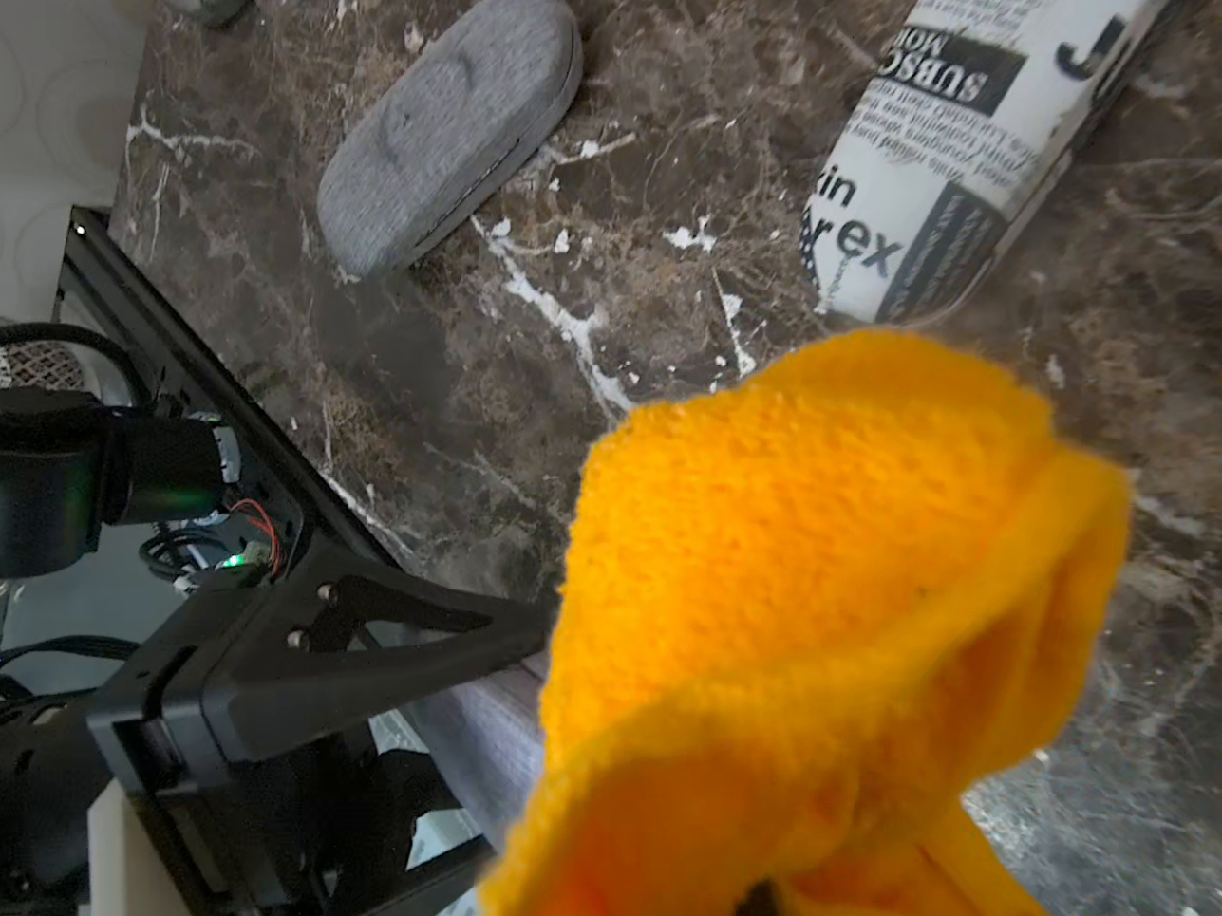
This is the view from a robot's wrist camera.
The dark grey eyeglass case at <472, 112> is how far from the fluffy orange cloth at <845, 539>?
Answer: 274 mm
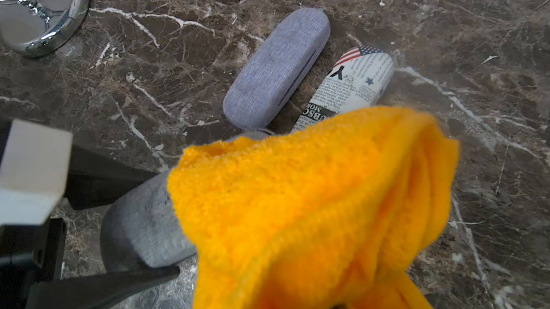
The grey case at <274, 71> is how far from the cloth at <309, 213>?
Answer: 240 mm
